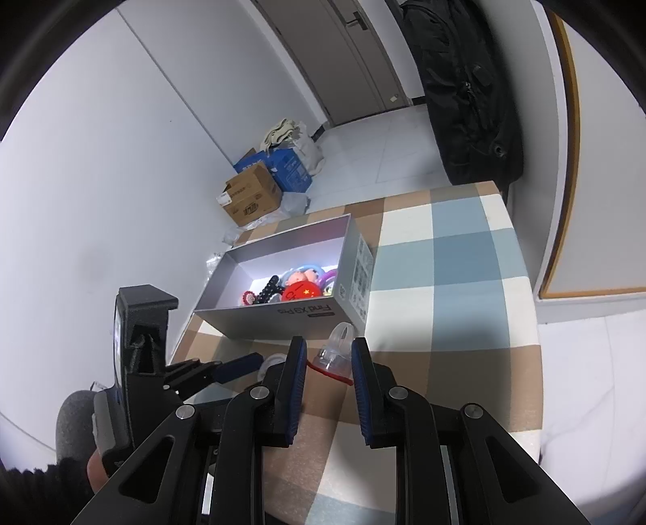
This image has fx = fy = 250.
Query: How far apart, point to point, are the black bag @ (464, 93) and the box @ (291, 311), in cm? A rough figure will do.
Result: ~40 centimeters
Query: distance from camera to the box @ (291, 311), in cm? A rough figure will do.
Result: ~19 centimeters
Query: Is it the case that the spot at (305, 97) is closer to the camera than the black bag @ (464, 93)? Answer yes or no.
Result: no
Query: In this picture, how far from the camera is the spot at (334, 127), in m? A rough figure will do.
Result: ~2.23 meters
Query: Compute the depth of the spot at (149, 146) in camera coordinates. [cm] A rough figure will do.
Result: ~80 centimeters
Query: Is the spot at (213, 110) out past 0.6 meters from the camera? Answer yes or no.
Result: yes
